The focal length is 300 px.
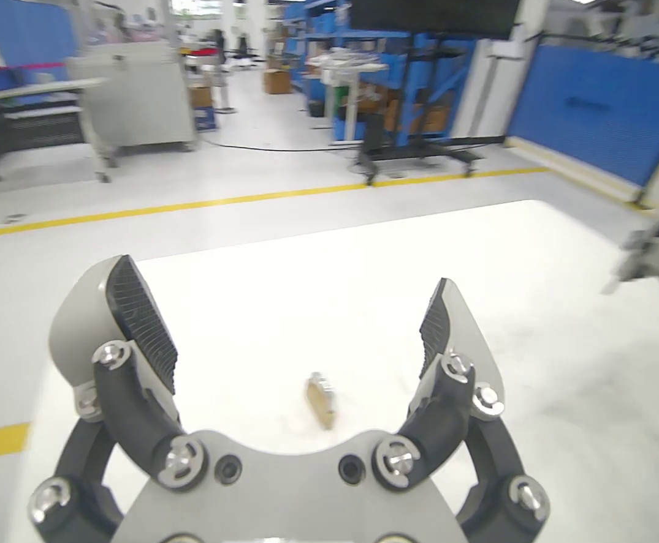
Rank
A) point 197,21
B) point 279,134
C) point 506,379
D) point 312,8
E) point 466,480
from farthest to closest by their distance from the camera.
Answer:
point 197,21 > point 312,8 > point 279,134 > point 506,379 > point 466,480

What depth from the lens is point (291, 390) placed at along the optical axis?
12.77 inches

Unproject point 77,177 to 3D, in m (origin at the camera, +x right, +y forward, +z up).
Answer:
(-2.086, 2.150, 0.782)

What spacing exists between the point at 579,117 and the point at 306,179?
279.9cm

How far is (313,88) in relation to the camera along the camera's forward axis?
368.4 centimetres

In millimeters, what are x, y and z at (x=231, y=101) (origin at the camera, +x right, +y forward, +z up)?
(-1461, 4184, 2562)

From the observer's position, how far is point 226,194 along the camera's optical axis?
6.940 feet

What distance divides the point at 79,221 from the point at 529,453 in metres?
2.382

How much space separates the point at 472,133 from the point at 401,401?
3450mm

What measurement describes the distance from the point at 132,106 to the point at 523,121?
13.367ft

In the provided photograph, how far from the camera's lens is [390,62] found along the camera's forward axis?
255.5 centimetres

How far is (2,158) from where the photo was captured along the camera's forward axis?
233.2cm

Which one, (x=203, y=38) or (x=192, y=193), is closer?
(x=192, y=193)

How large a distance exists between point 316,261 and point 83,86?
2618mm

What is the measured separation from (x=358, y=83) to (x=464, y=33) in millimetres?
1028

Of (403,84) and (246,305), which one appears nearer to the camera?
(246,305)

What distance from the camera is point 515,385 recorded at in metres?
0.360

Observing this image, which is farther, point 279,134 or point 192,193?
point 279,134

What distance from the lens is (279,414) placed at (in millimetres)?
304

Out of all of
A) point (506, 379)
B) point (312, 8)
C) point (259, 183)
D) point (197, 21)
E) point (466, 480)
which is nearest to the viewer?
point (466, 480)

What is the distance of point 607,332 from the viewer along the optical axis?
1.447 feet

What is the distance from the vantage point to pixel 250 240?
5.672ft

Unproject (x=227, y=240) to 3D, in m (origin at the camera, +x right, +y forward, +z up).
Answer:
(-0.613, 1.707, 0.185)
